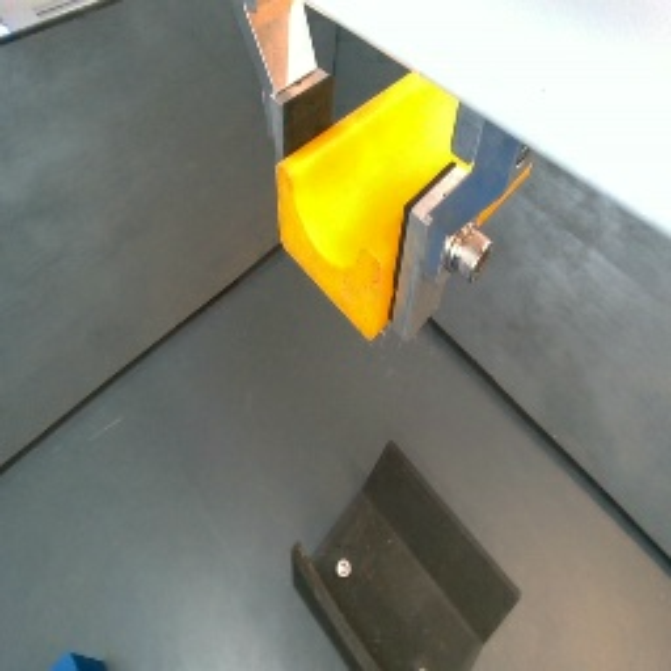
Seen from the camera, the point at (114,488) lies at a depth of 33 cm.
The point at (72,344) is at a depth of 35 cm.
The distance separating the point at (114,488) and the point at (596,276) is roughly 42 cm.
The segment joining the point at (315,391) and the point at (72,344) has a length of 21 cm.
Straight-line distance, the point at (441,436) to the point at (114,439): 29 cm.
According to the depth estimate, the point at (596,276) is 35 cm from the camera.
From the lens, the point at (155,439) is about 35 cm away.
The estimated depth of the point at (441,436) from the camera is 37 cm.
